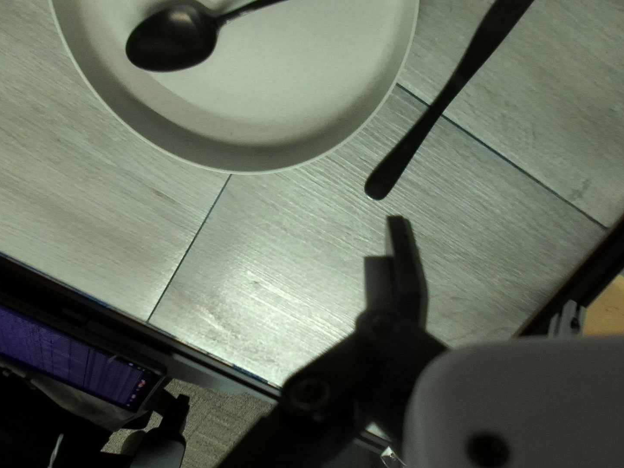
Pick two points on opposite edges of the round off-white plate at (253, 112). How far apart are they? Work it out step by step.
Physical span ≈ 22.2 cm
Edges: (91, 86), (392, 86)
Span in pixels = 392 - 91 = 301 px
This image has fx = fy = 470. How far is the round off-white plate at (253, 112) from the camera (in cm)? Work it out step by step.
Distance from the camera = focal length · physical span / span in pixels = 470 · 22.2 / 301 = 34.7 cm
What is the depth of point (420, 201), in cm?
40.6
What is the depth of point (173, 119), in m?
0.372
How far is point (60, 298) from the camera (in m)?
0.438
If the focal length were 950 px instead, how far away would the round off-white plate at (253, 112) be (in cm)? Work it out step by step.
Distance from the camera = focal length · physical span / span in pixels = 950 · 22.2 / 301 = 70.1 cm
